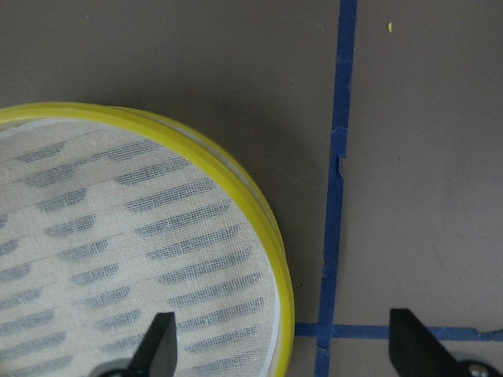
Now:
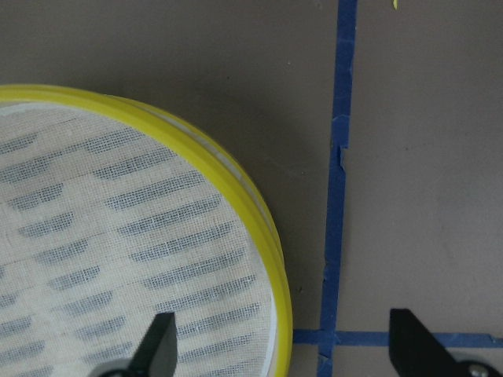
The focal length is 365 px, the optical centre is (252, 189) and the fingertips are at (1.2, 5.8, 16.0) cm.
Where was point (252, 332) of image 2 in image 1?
[257, 324]
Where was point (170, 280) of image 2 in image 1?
[183, 276]
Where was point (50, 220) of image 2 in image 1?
[75, 221]
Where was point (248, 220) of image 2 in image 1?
[256, 222]
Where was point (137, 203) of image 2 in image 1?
[154, 206]
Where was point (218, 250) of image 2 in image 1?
[226, 250]
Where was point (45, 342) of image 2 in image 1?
[66, 333]
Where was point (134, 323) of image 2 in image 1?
[149, 315]
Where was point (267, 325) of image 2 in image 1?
[270, 318]
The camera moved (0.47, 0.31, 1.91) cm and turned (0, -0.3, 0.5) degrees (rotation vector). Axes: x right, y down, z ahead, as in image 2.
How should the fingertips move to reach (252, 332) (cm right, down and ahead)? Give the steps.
Same point in image 1: (257, 324)
Lens distortion: small
With the camera's turn undone = (257, 324) rotated by (0, 0.3, -0.5) degrees = (260, 324)
Parallax in x = 260 - 252 = 8 px, too small to triangulate
Depth ≈ 19.6 cm
Right of the camera = (x - centre x) * depth / focal length = (252 - 252) * 19.6 / 365 = 0.0 cm
Down from the camera = (y - centre y) * depth / focal length = (332 - 189) * 19.6 / 365 = 7.7 cm
From the fingertips = (right, down, depth) - fingertips = (0.0, 7.7, 19.6) - (1.2, 5.8, 16.0) = (-1.2, 1.9, 3.6) cm
Between the fingers? no
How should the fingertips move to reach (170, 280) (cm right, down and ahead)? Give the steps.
Same point in image 1: (183, 276)
Lens distortion: small
With the camera's turn undone = (183, 276) rotated by (0, 0.3, -0.5) degrees = (186, 277)
Parallax in x = 186 - 170 = 16 px
Pixels from centre = 186 - 252 = -66 px
Depth = (focal length * move right - pixels from centre * move ahead) / parallax = (365 * 0.47 - (-66) * 1.91) / 16 = (171.55 - (-126.06)) / 16 = 297.61 / 16 = 18.6 cm
Right of the camera = (x - centre x) * depth / focal length = (170 - 252) * 18.6 / 365 = -4.2 cm
Down from the camera = (y - centre y) * depth / focal length = (280 - 189) * 18.6 / 365 = 4.6 cm
From the fingertips = (right, down, depth) - fingertips = (-4.2, 4.6, 18.6) - (1.2, 5.8, 16.0) = (-5.4, -1.2, 2.6) cm
Between the fingers? no
